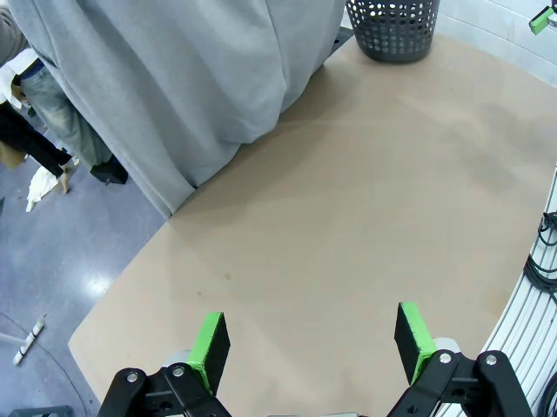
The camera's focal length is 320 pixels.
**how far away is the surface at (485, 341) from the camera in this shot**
14.5 inches

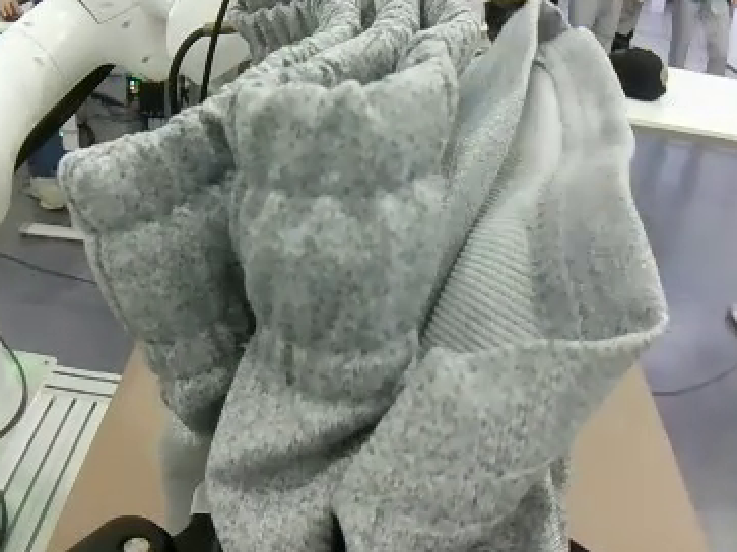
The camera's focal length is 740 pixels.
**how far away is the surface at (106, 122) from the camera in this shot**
111.6 inches

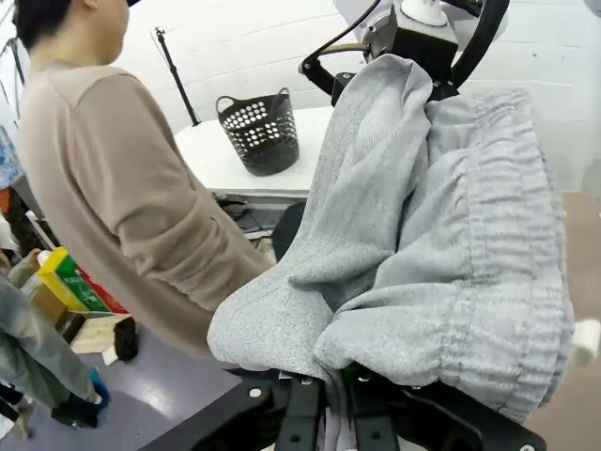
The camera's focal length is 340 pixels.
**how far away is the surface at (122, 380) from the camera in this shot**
61.9 inches

